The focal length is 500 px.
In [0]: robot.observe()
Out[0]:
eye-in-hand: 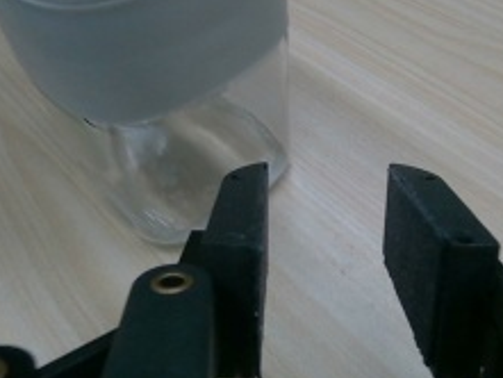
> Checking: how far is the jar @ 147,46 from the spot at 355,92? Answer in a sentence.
The distance is about 13.4 centimetres.
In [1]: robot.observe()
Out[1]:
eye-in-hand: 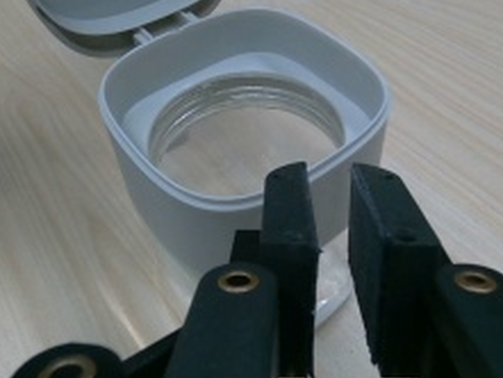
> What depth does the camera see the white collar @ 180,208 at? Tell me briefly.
12.1 centimetres from the camera.
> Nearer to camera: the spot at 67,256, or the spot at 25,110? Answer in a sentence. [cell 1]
The nearer one is the spot at 67,256.
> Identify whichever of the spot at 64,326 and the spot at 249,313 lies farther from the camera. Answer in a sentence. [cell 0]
I'd go with the spot at 64,326.
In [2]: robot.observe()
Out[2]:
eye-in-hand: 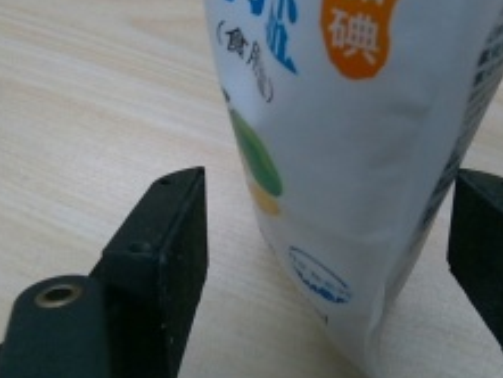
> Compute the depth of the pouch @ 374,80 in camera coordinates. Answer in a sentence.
It's about 6.0 centimetres away.
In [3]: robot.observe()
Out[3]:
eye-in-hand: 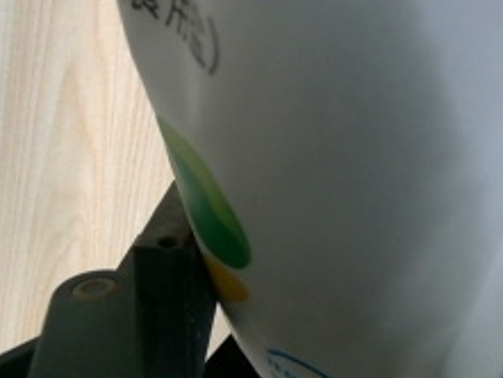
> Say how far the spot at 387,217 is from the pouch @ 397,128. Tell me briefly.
approx 1.3 centimetres
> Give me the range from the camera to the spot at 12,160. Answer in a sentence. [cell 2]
I'd say 19.4 centimetres.
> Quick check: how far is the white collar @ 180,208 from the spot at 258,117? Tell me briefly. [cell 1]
roughly 16.8 centimetres
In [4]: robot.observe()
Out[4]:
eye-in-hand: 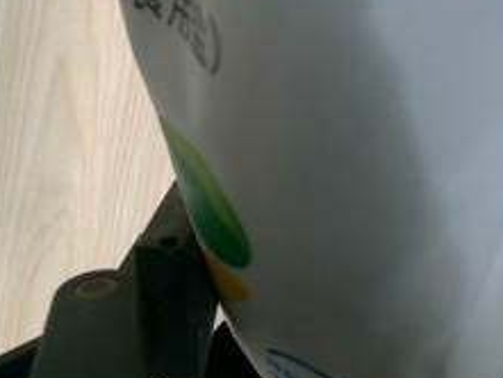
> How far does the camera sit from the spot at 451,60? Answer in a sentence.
The spot at 451,60 sits about 4.9 centimetres away.
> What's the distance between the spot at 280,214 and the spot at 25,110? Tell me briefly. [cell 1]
Approximately 25.7 centimetres.
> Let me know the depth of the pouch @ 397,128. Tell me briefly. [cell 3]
5.6 centimetres.
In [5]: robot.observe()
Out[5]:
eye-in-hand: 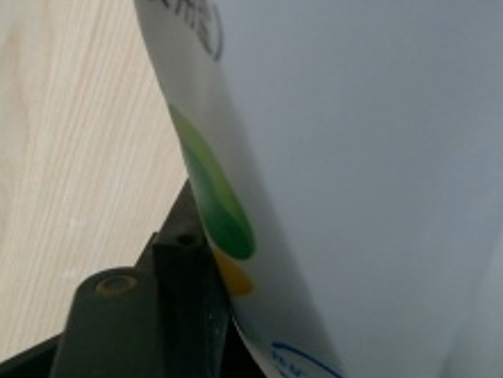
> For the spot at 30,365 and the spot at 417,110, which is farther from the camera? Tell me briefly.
The spot at 30,365, by depth.
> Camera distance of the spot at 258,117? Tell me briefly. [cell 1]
Depth: 28.2 centimetres.
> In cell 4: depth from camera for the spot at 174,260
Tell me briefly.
Estimated at 8.1 centimetres.
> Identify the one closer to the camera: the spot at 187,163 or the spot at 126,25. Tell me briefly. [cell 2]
The spot at 187,163, I think.
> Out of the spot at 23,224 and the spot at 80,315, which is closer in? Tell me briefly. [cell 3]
the spot at 80,315
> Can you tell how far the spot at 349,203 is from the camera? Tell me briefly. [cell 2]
Looks like 6.8 centimetres.
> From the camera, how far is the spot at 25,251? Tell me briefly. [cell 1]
Around 23.4 centimetres.
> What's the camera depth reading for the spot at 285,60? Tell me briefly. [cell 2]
Roughly 5.7 centimetres from the viewpoint.
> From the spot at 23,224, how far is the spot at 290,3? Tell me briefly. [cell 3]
Close to 19.7 centimetres.
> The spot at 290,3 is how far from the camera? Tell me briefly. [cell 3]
Looks like 5.2 centimetres.
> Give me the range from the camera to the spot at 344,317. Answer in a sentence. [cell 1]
It's about 20.5 centimetres away.
